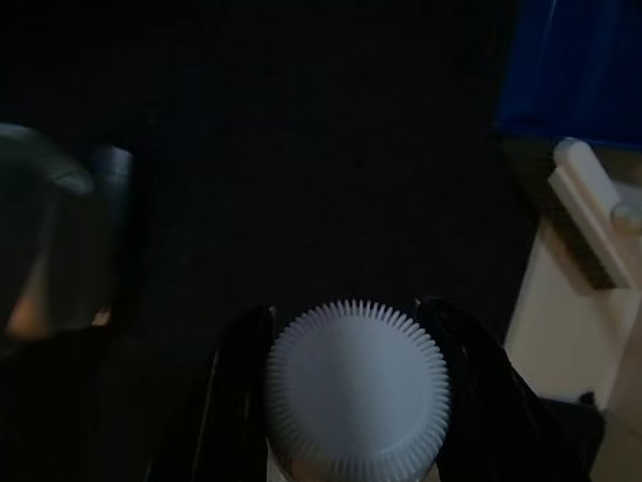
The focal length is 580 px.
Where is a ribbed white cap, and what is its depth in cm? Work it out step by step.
Position in the image: (358, 405)
Edge pixels: (267, 403), (447, 403)
Size in the image = 447 - 267 = 180 px
Actual size: about 2.4 cm
Distance from the camera = focal length * actual size / size in the image = 580 * 2.4 / 180 = 7.7 cm
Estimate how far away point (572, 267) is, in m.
0.634
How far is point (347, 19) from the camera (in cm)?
60.2
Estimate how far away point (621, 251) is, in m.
0.541
